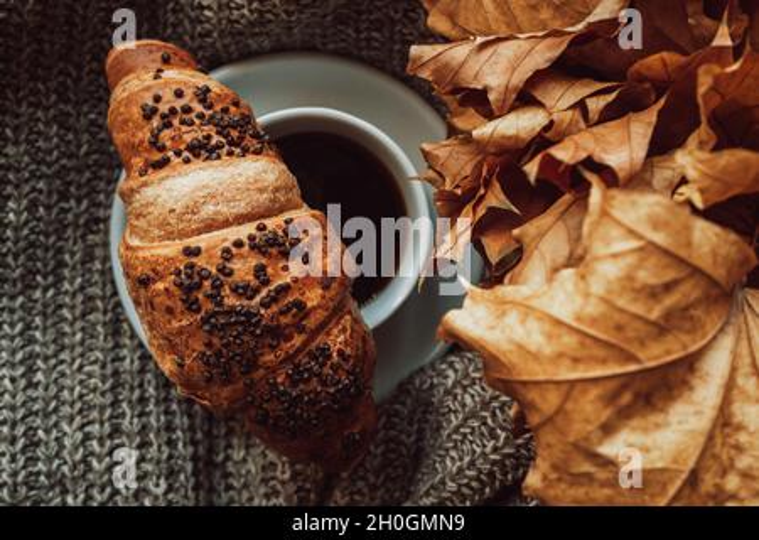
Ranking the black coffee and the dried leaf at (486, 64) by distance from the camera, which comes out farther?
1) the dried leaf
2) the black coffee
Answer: 2) the black coffee
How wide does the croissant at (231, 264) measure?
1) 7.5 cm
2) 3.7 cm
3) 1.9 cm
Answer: 1) 7.5 cm
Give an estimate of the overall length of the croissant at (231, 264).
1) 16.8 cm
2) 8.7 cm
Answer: 1) 16.8 cm
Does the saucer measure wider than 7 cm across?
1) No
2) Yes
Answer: 2) Yes
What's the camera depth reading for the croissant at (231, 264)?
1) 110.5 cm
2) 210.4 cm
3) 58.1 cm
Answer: 3) 58.1 cm
